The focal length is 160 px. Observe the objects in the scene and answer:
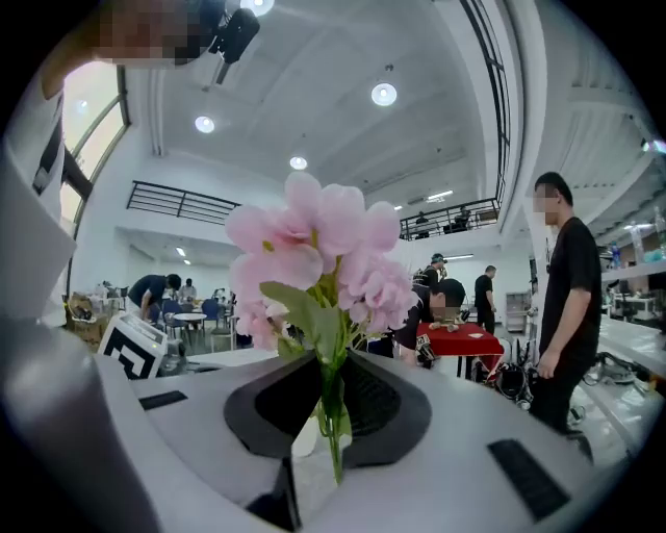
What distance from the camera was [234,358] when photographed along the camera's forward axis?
0.698 metres

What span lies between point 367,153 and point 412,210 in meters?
3.968

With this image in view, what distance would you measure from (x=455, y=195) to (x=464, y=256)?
396.7 centimetres

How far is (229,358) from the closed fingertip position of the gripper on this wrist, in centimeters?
89.3

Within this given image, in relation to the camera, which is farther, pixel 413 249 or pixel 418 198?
pixel 418 198

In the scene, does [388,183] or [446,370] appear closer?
[446,370]

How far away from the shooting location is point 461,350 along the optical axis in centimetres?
93.3

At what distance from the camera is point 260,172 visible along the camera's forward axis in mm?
4442

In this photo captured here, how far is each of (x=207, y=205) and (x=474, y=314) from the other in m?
7.988

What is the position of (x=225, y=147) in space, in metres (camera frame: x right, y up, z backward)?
(-3.310, 3.836, -3.495)

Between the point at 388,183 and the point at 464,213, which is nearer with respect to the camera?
the point at 464,213

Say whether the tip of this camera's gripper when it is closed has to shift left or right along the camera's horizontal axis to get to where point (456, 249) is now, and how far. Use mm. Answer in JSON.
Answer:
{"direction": "right", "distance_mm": 3563}

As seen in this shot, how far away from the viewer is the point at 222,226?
11.783 ft

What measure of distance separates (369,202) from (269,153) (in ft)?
16.402

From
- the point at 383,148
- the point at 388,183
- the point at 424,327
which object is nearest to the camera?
the point at 424,327

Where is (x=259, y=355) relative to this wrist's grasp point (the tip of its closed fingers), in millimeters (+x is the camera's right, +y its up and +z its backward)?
(-409, -417, -676)

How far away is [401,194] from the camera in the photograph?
6493 millimetres

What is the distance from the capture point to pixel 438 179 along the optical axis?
17.118ft

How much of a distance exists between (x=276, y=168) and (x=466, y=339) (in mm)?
6368

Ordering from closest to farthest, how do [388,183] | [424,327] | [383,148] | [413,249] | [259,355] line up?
[259,355] → [424,327] → [413,249] → [383,148] → [388,183]

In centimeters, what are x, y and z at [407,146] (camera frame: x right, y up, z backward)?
(240.8, 410.4, -403.3)

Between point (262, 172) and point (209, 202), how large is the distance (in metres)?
2.049

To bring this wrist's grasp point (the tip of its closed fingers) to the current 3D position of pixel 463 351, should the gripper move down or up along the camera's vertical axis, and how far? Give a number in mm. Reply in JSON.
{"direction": "down", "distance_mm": 550}

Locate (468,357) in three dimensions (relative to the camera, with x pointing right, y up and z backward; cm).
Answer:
(117.4, -74.0, -101.1)

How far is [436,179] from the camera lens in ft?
17.209

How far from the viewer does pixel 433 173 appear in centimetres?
498.1

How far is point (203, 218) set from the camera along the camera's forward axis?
3310 millimetres
